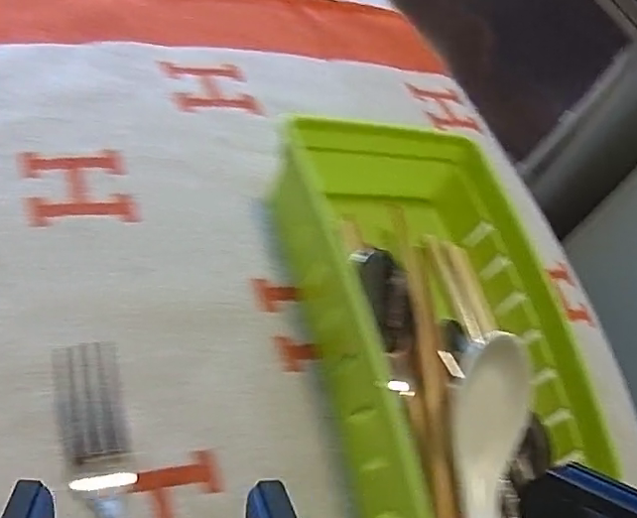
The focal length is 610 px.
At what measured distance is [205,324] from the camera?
0.244 meters

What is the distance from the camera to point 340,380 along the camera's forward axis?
0.790ft

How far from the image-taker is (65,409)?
0.200 m

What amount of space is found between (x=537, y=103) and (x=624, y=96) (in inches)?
5.30

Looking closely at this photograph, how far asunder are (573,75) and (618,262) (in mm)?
231

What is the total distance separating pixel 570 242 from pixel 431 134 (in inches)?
20.90

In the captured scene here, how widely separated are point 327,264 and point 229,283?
4.6cm

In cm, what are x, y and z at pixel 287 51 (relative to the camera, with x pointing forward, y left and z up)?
(38.1, 1.5, 13.4)

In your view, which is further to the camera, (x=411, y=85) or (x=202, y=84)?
(x=411, y=85)

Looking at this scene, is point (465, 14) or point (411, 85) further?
point (465, 14)

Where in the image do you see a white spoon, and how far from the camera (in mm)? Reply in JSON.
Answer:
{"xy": [492, 403], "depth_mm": 235}

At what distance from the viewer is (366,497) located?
22.1cm

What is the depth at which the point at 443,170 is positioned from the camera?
1.087 feet

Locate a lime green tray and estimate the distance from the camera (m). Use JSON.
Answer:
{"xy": [328, 343], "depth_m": 0.249}

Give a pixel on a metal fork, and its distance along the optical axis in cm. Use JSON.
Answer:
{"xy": [110, 482], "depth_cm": 19.2}

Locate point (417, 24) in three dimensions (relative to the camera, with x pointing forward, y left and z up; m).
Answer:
(0.935, -0.176, 0.376)

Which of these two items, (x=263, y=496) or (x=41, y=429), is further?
(x=41, y=429)

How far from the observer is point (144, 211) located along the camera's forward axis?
0.263 m

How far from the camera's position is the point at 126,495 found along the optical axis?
7.56 inches

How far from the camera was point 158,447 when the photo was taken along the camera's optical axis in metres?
0.207
